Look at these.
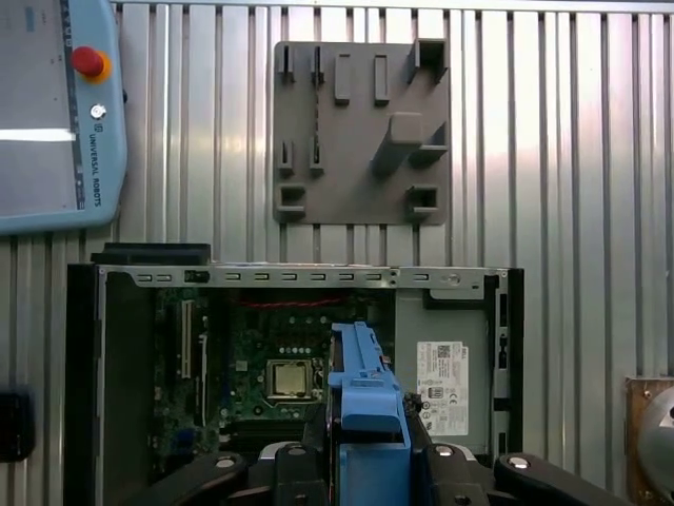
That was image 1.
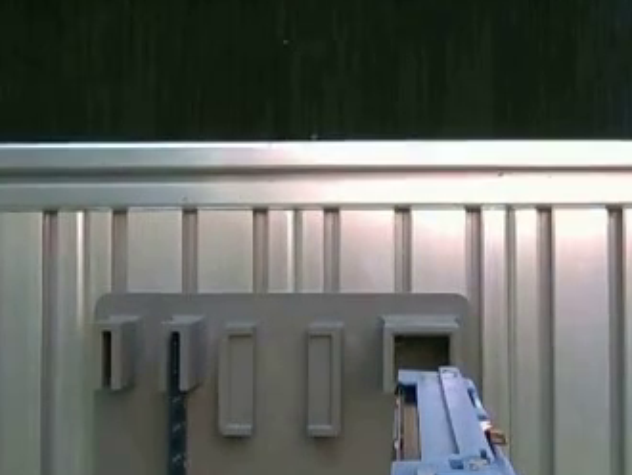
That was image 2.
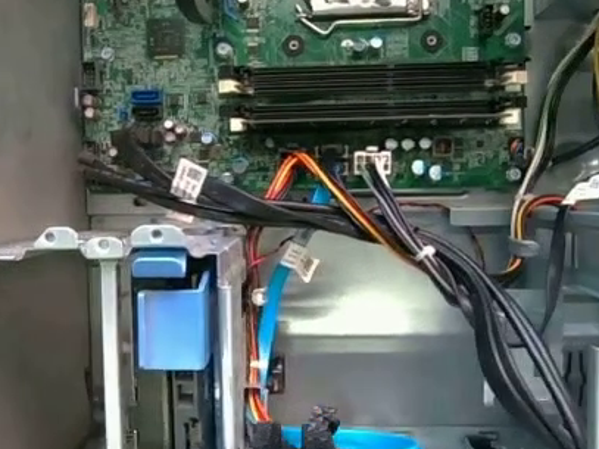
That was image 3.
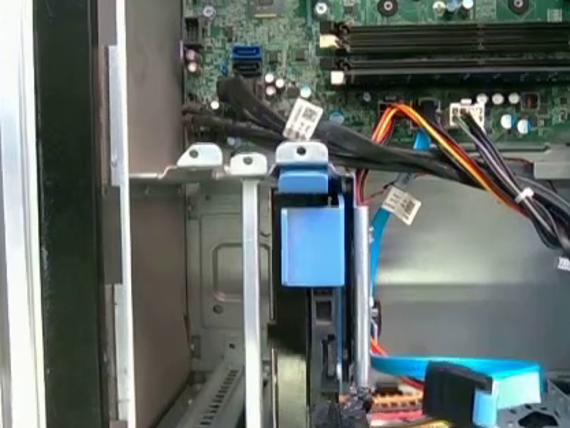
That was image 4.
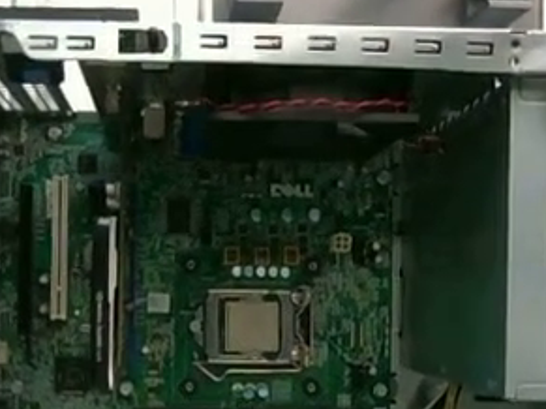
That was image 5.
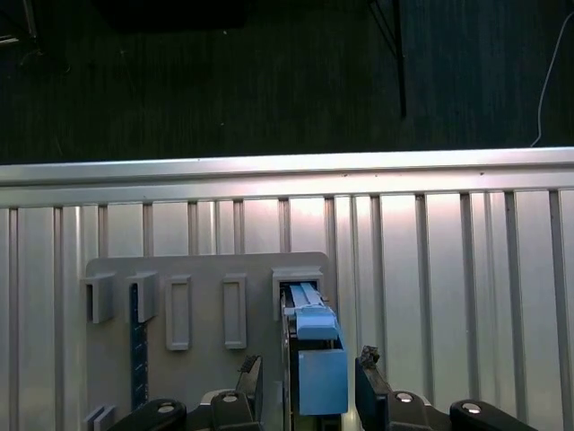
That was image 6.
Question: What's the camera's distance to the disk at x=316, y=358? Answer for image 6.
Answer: The picture puts the disk at x=316, y=358 at a depth of 5.8 inches.

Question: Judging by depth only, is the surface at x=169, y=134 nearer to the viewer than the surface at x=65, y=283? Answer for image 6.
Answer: no

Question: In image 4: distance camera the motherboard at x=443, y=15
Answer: Along the camera's viewing axis, the motherboard at x=443, y=15 is 12.1 inches out.

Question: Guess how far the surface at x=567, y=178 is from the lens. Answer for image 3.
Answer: The range from the camera to the surface at x=567, y=178 is 13.1 inches.

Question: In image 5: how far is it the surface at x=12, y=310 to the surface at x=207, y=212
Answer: The 3D distance between the surface at x=12, y=310 and the surface at x=207, y=212 comes to 5.2 inches.

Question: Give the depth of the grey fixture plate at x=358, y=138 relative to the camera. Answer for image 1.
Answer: The estimated depth of the grey fixture plate at x=358, y=138 from the camera is 19.4 inches.

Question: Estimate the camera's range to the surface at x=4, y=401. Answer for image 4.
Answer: In camera coordinates, the surface at x=4, y=401 has a depth of 14.2 inches.

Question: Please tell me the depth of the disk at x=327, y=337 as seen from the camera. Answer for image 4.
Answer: In camera coordinates, the disk at x=327, y=337 has a depth of 7.4 inches.

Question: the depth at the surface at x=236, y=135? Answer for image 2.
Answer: The surface at x=236, y=135 sits 49.7 inches from the camera.

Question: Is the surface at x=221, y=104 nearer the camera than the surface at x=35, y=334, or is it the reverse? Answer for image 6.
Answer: Comparing how far the surface at x=221, y=104 and the surface at x=35, y=334 are from the camera, the nearer is the surface at x=35, y=334.

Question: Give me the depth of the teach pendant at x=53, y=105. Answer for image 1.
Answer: The estimated depth of the teach pendant at x=53, y=105 from the camera is 18.0 inches.

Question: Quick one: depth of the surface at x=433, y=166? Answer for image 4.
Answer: The surface at x=433, y=166 is at a depth of 10.1 inches.

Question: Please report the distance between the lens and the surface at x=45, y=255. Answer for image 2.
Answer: The depth at the surface at x=45, y=255 is 17.5 inches.

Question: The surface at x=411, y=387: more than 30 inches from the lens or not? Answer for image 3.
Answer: no

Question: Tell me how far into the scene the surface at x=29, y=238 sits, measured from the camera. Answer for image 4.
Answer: The range from the camera to the surface at x=29, y=238 is 13.9 inches.

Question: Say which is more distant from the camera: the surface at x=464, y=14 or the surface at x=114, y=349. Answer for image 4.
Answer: Of the surface at x=464, y=14 and the surface at x=114, y=349, the more distant from the viewpoint is the surface at x=464, y=14.

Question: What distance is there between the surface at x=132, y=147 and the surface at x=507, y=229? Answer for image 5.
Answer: The direct distance between the surface at x=132, y=147 and the surface at x=507, y=229 works out to 8.9 inches.

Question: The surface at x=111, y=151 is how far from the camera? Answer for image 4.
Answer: The surface at x=111, y=151 lies at roughly 6.9 inches from the camera.

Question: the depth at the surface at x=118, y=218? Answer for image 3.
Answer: From where the picture was taken, the surface at x=118, y=218 is about 13.4 inches away.

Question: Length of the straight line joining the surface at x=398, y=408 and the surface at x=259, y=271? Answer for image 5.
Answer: The surface at x=398, y=408 and the surface at x=259, y=271 are 4.9 inches apart.

